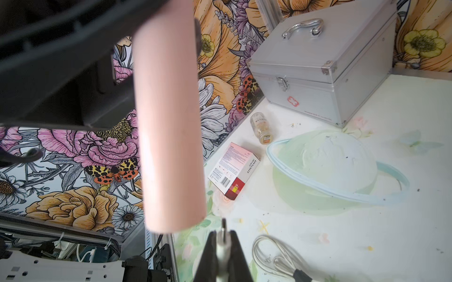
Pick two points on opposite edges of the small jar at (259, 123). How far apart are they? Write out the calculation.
True size ≈ 9.9 cm
Opposite edges: (255, 112), (267, 144)
Apparent size = √((267 - 255)² + (144 - 112)²) = 34 px
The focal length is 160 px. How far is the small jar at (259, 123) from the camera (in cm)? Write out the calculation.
Depth = focal length × true size / apparent size = 160 × 9.9 / 34 = 46.6 cm
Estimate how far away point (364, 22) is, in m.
0.26
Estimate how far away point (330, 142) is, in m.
0.36
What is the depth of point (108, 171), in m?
0.54
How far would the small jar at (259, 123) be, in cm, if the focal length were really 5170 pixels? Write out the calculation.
Depth = focal length × true size / apparent size = 5170 × 9.9 / 34 = 1505.4 cm
